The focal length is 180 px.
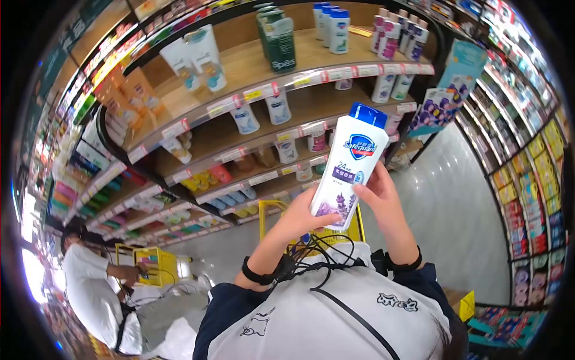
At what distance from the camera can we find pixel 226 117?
0.620 meters

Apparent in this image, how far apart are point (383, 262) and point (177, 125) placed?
0.629 meters

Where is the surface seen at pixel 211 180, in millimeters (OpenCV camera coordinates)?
(-408, -39, 833)

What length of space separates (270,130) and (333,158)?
445mm

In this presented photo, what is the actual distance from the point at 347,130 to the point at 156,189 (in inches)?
31.75

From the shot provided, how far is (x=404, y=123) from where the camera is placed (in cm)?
78.8

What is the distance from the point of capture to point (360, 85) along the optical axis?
666 mm

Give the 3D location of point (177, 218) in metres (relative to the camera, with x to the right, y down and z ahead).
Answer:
(-0.823, 0.207, 1.087)

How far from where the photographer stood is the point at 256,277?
329 mm

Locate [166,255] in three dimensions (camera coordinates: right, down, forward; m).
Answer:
(-0.958, 0.494, 1.060)

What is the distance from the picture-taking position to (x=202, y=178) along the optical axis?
77.1 cm

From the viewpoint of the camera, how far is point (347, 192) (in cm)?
26.8

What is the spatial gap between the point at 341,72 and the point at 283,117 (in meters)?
0.266

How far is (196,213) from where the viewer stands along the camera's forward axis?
112.1 centimetres

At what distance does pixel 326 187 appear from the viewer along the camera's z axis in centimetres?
27.9

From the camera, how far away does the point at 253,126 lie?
61.1cm

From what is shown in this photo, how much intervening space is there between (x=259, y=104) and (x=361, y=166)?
0.530 m
